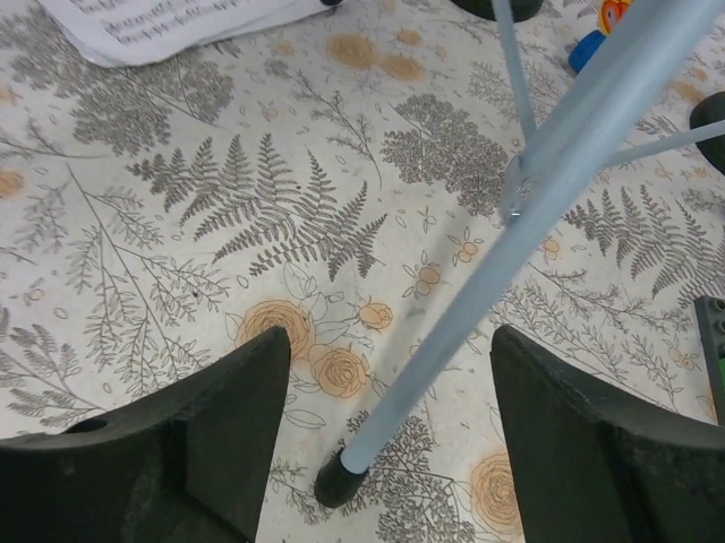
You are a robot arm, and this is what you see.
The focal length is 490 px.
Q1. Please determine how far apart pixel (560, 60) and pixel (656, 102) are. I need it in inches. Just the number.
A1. 3.8

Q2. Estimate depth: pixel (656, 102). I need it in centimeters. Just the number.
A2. 42.4

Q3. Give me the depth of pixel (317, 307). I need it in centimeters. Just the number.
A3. 27.8

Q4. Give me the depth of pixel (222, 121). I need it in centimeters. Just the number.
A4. 32.8

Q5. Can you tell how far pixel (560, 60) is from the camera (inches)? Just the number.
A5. 16.8

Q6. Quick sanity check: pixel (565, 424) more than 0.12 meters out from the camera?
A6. no

